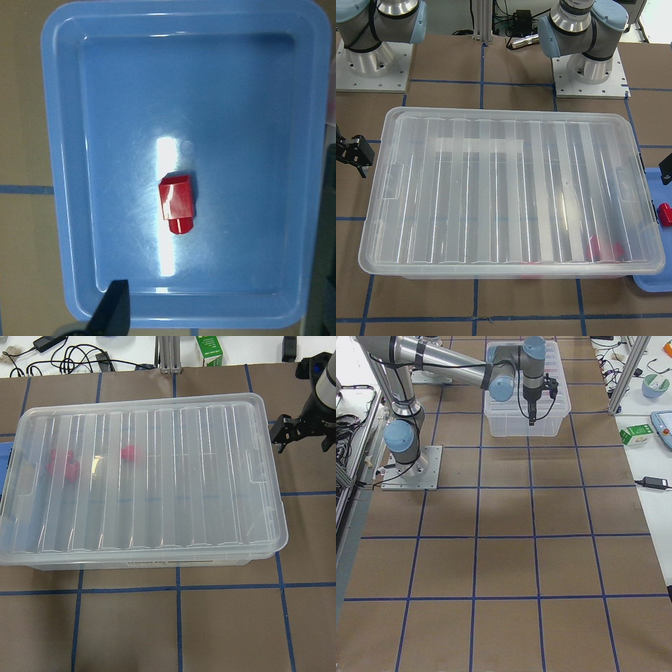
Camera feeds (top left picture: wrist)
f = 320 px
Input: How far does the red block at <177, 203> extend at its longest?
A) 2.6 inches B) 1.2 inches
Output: A)
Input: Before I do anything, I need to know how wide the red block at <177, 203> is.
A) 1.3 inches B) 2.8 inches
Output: A)
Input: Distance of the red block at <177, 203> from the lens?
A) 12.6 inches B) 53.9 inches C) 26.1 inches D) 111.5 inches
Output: A)
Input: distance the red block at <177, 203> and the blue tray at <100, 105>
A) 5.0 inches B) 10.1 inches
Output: A)
